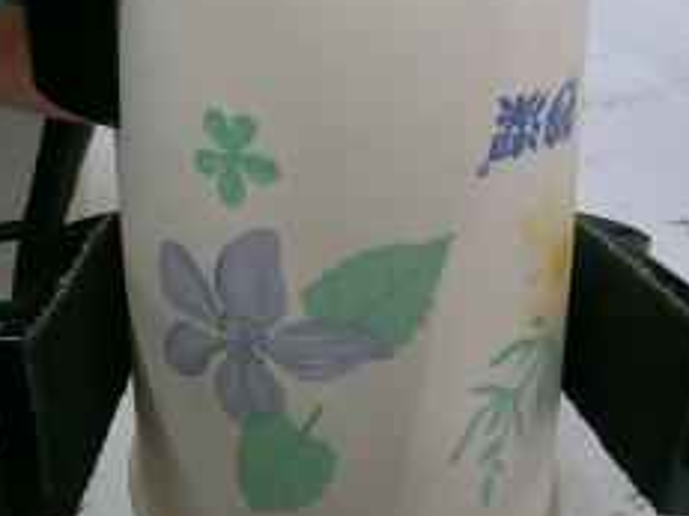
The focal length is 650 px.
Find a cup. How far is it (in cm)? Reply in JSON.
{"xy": [326, 234], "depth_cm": 7.4}
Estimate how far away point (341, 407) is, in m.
0.080
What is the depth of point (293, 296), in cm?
7.7
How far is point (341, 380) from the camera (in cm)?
7.9
